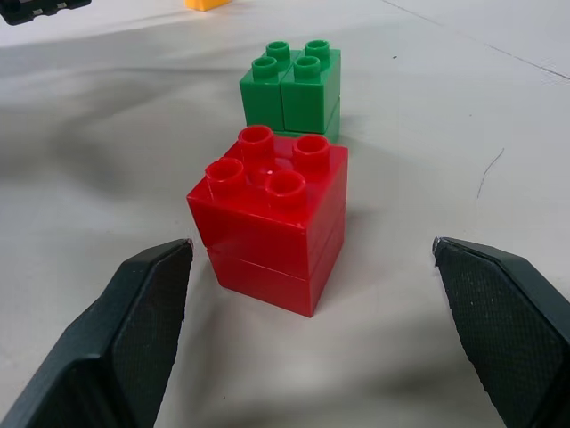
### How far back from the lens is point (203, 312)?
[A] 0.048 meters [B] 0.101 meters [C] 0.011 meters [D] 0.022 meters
[B]

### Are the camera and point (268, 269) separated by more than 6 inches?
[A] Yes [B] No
[B]

